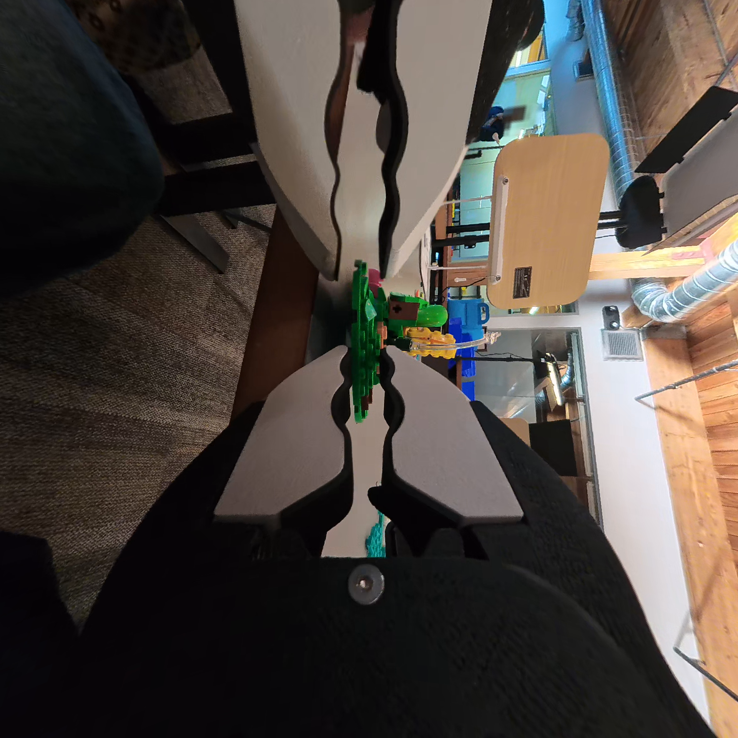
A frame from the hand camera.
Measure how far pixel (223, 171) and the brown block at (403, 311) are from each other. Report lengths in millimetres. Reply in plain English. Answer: Between pixel (223, 171) and the brown block at (403, 311), the distance is 790 mm.
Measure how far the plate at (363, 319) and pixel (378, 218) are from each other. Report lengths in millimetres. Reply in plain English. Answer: Between the plate at (363, 319) and pixel (378, 218), the distance is 180 mm.
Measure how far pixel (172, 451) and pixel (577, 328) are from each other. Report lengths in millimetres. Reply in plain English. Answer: Between pixel (172, 451) and pixel (577, 328), the distance is 4547 mm.
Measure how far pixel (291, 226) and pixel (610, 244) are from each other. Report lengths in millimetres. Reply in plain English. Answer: Between pixel (291, 226) and pixel (610, 244), the distance is 5089 mm.
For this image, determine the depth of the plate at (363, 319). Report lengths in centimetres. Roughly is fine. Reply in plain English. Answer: The plate at (363, 319) lies at roughly 13 cm from the camera.
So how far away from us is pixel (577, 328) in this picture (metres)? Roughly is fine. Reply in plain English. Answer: In camera coordinates, pixel (577, 328) has a depth of 3.99 m.
